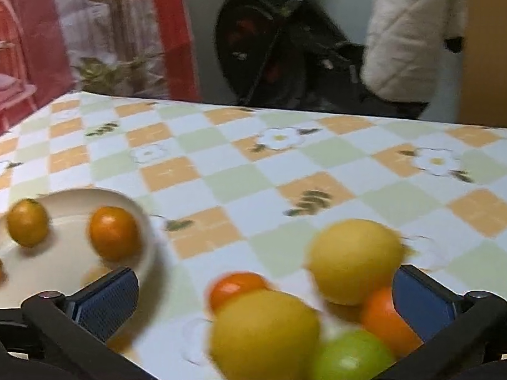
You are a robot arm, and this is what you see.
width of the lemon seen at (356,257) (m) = 0.060
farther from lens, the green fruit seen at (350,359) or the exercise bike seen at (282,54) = exercise bike
